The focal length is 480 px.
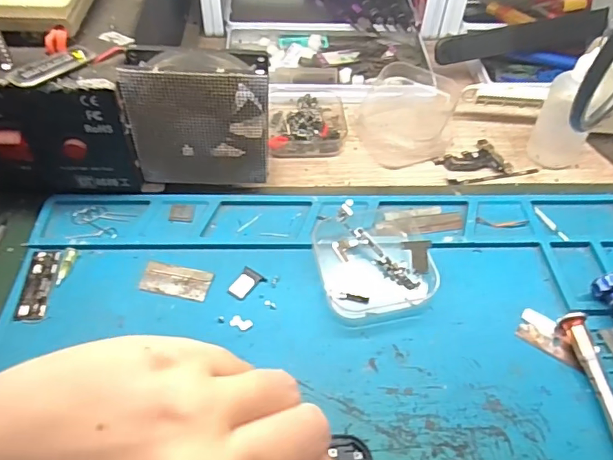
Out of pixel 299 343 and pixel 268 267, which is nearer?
pixel 299 343

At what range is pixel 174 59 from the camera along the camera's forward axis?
26.3cm

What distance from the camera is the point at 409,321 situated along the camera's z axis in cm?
26.2

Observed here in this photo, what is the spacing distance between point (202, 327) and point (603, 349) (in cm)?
21.3

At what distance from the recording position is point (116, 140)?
27.6cm

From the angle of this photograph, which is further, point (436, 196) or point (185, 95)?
point (436, 196)

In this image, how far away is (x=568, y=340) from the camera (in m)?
0.254

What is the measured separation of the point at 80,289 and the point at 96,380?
14.1 cm

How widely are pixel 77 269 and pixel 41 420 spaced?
6.20 inches

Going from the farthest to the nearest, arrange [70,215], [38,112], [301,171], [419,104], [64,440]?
[419,104]
[301,171]
[70,215]
[38,112]
[64,440]

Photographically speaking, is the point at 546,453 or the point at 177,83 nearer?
the point at 546,453

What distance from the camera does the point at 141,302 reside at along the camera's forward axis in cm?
26.2

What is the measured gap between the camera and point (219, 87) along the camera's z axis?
0.260 metres

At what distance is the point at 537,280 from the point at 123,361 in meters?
0.235

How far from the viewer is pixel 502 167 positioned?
0.345m

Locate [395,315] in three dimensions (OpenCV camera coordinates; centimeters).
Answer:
(4.9, 4.7, 26.3)

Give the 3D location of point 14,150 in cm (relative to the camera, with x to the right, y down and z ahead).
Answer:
(-16.5, -4.5, 27.1)

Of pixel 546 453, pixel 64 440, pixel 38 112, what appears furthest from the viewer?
pixel 38 112

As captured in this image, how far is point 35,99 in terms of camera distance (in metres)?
0.247

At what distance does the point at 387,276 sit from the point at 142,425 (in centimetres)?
17.3

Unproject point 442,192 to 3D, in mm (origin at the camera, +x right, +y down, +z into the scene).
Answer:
(93, -25, 328)

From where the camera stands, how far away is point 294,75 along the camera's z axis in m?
0.399

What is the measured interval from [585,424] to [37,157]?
1.055 feet
